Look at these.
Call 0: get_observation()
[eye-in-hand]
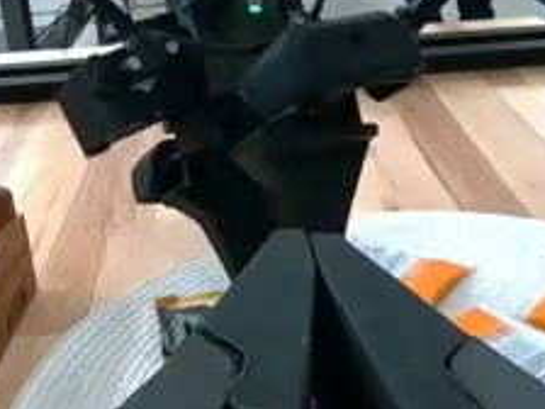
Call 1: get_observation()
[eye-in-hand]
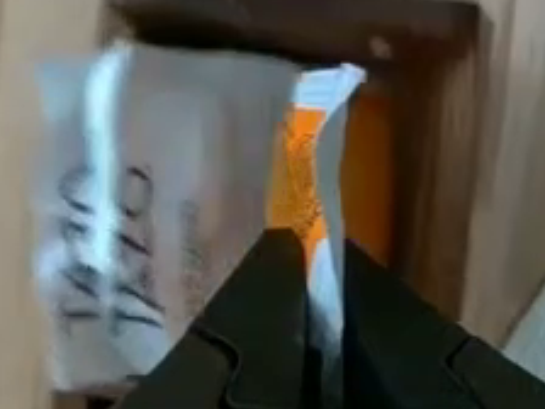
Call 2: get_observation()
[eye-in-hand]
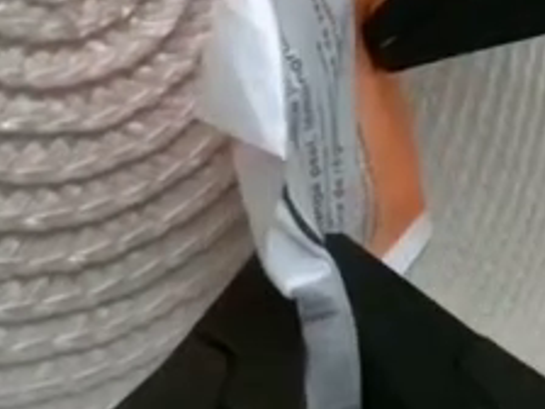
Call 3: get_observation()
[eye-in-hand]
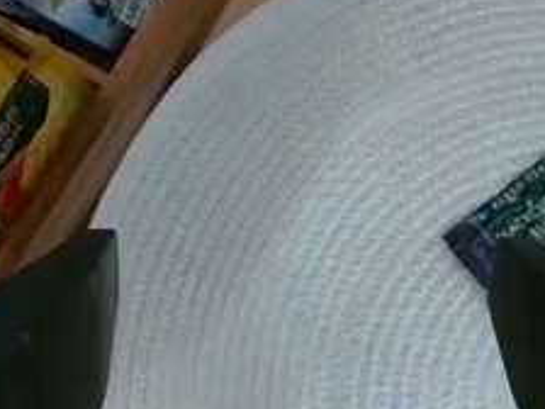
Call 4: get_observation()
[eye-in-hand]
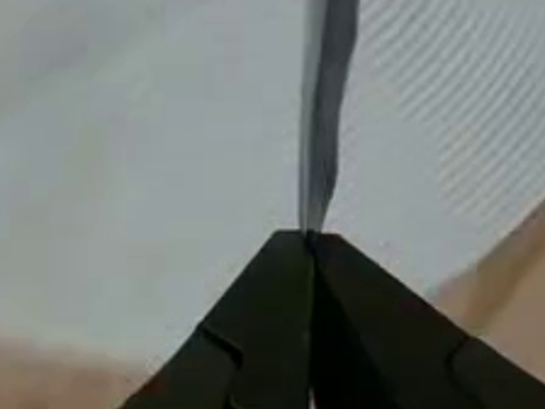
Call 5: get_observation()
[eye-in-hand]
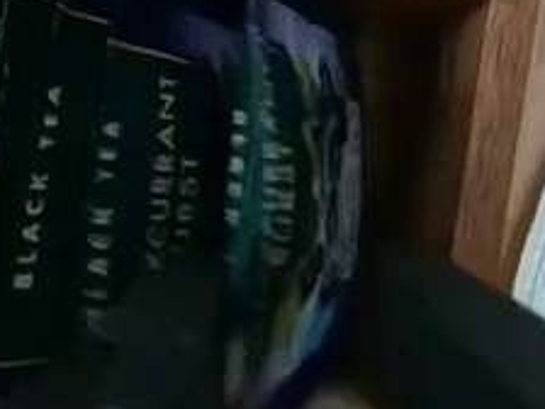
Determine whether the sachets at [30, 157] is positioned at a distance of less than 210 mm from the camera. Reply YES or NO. YES.
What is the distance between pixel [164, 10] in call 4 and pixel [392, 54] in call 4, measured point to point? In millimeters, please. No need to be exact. 86 mm.
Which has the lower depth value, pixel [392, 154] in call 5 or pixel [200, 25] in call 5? Pixel [200, 25] in call 5.
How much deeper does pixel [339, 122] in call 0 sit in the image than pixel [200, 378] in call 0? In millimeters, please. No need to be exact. 261 mm.
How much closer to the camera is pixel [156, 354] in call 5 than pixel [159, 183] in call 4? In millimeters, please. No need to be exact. 205 mm.
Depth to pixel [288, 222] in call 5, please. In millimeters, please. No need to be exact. 110 mm.
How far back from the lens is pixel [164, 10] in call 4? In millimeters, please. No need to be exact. 256 mm.
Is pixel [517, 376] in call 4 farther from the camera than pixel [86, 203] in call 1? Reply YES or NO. NO.
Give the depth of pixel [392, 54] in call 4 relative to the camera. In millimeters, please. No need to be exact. 287 mm.
